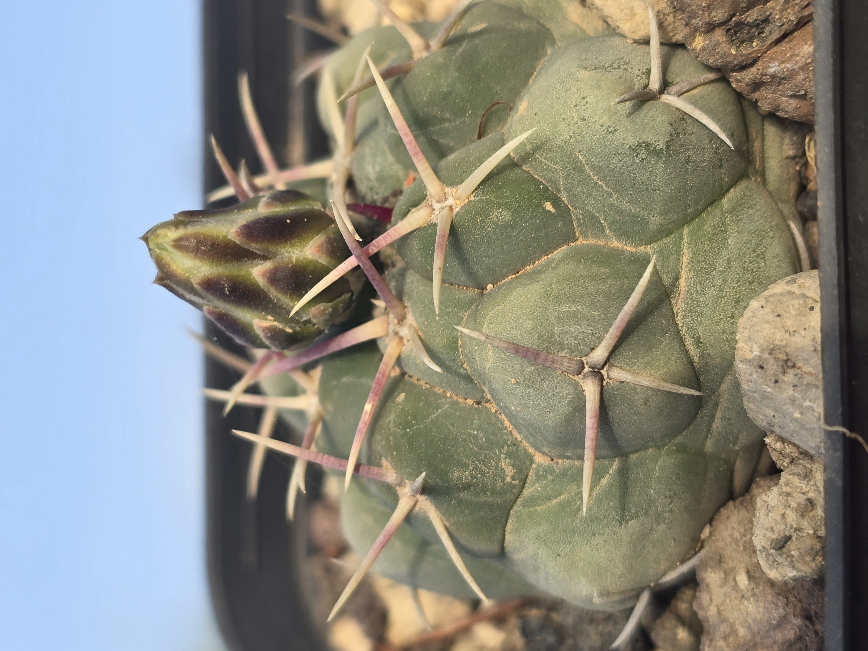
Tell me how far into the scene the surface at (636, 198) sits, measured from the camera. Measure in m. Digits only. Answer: 0.073
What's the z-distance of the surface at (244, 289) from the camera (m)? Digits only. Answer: 0.080
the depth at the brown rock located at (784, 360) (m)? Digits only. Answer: 0.069
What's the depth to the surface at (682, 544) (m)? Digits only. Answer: 0.082
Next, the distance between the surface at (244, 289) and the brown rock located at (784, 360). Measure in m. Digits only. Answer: 0.051
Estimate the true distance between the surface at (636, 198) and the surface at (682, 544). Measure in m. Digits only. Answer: 0.036
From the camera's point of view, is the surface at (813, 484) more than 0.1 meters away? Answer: No
